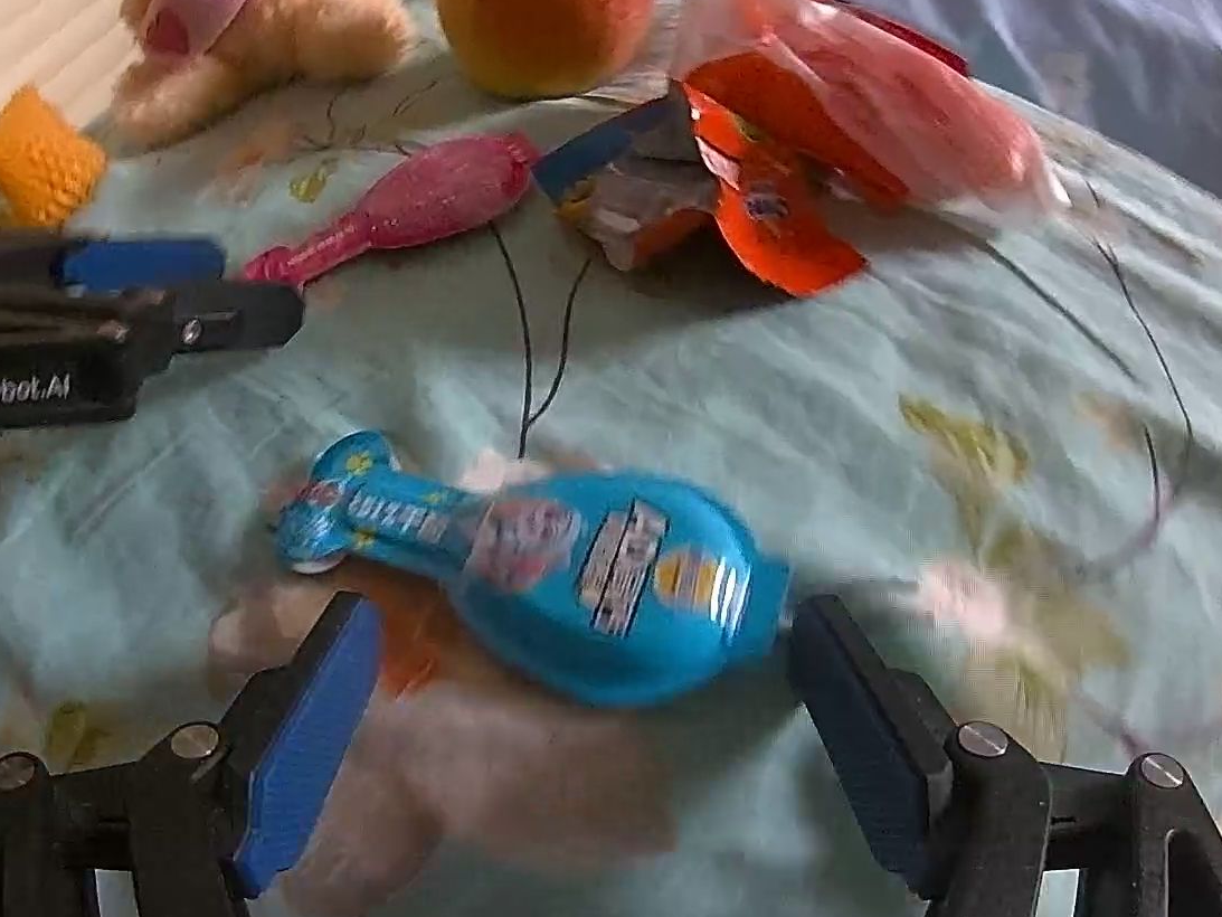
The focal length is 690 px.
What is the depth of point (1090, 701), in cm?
9.6
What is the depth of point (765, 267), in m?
0.157
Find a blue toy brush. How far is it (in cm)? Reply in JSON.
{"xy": [578, 572], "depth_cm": 11.6}
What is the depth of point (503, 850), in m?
0.100
